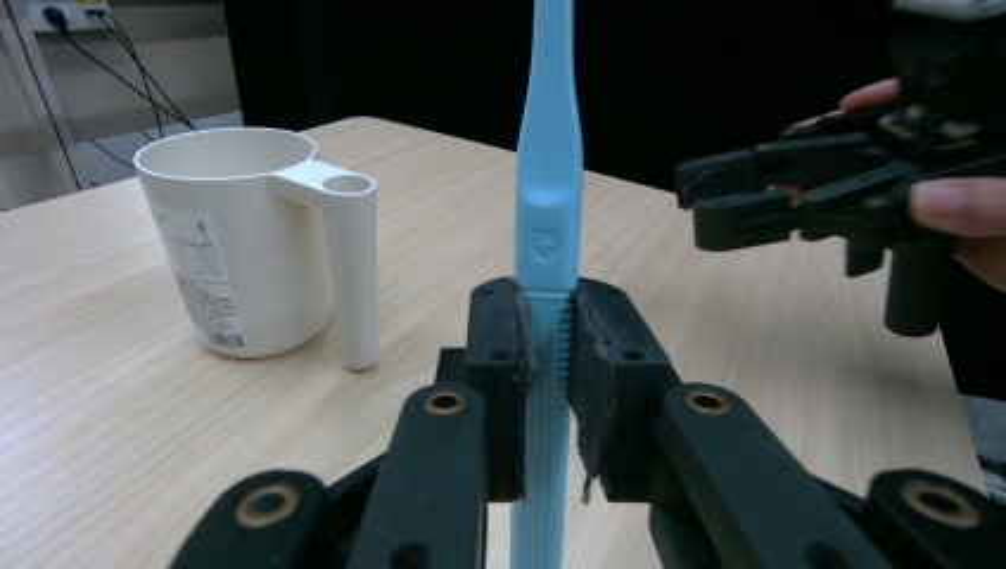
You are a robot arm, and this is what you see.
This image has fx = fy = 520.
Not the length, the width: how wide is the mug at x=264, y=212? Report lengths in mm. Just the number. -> 94
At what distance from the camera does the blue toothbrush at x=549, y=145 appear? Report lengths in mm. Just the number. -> 87
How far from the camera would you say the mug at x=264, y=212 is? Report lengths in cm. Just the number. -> 21.5
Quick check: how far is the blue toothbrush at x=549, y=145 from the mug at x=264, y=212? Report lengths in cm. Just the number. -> 16.8
